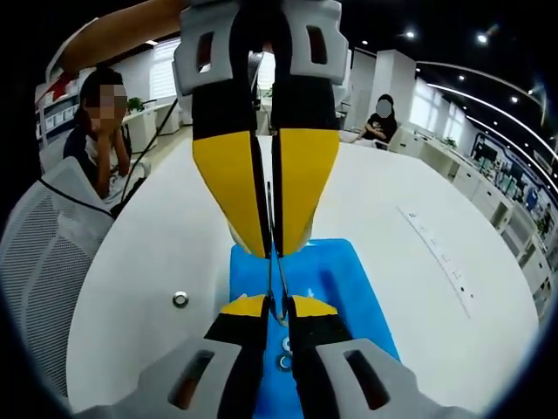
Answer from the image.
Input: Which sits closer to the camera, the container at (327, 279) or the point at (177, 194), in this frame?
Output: the container at (327, 279)
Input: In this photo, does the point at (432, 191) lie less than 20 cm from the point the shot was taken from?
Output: no
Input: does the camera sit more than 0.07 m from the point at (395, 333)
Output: yes
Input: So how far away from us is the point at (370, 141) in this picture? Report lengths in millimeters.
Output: around 1850 mm
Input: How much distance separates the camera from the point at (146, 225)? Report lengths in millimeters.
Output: around 240 mm
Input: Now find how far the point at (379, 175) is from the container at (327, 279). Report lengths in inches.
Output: around 16.0 in
